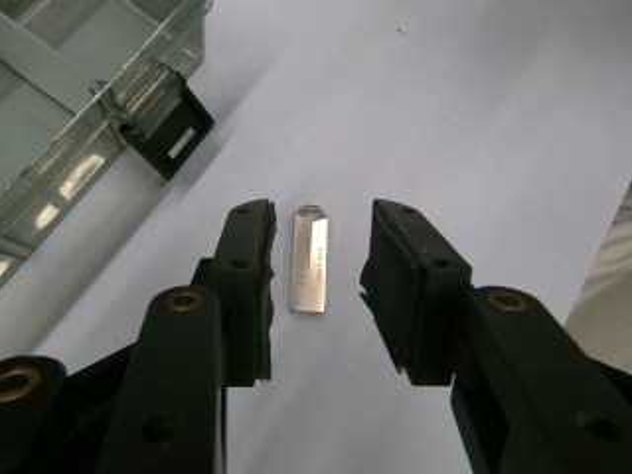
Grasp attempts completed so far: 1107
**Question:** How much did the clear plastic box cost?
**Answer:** Can't tell from the photo

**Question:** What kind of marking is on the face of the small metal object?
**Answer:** Small printed or engraved lettering

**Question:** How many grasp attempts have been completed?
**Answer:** 1107 grasp attempts

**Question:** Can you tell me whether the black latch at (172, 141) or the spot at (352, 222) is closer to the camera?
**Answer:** The black latch at (172, 141).

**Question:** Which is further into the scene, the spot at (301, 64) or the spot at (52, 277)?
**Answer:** The spot at (301, 64).

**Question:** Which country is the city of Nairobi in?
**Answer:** Nairobi is in Kenya.

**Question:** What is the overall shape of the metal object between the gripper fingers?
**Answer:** Long, thin rectangle

